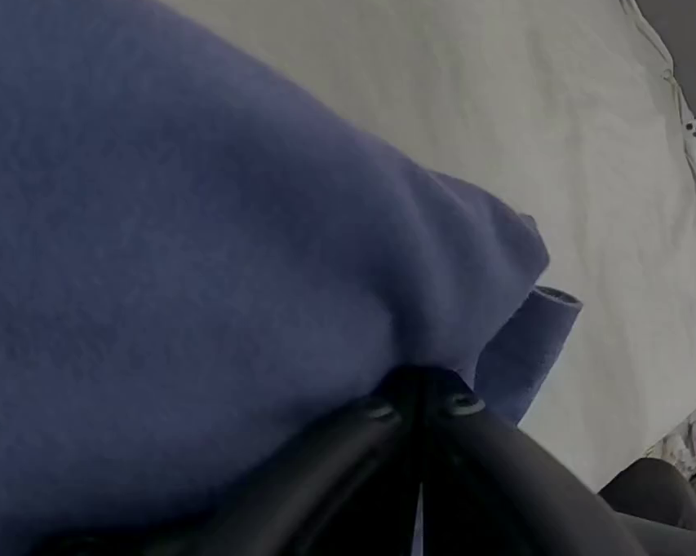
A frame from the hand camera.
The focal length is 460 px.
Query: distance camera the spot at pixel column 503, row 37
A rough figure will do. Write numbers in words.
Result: Twenty-seven centimetres
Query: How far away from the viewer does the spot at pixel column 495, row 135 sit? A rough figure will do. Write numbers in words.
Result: Twenty-two centimetres
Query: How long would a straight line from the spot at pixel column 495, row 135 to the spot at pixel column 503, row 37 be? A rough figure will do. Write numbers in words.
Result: Eleven centimetres
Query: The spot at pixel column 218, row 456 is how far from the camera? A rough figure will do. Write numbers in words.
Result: Eight centimetres
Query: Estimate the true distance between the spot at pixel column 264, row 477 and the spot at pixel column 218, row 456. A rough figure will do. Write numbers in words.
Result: One centimetre
